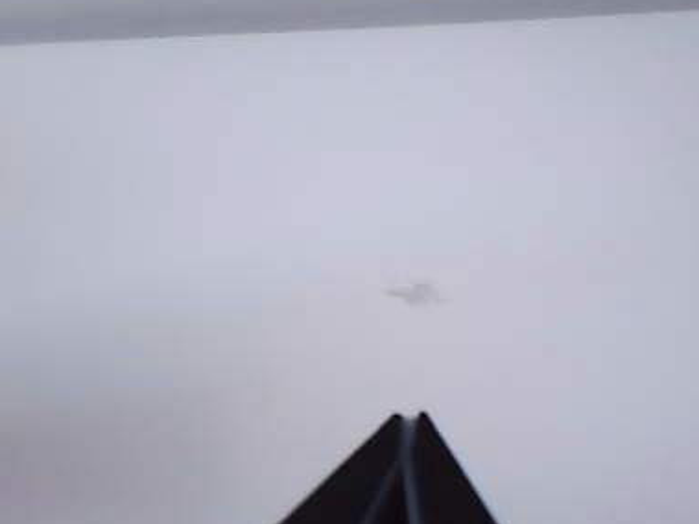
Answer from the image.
So how far away from us is the spot at (x=23, y=28) in this picture? Use a full sentence.
From the lens, the spot at (x=23, y=28) is about 53.7 centimeters away.
What's the depth of the spot at (x=183, y=489) in this frame? Use a full sentence.
The distance between the lens and the spot at (x=183, y=489) is 28.2 centimeters.
How far from the camera would you say the spot at (x=238, y=464) is? Use a full sentence.
The distance between the camera and the spot at (x=238, y=464) comes out to 28.7 centimeters.
Is the spot at (x=521, y=386) set back farther from the camera than the spot at (x=30, y=179)? Return a boolean.
false
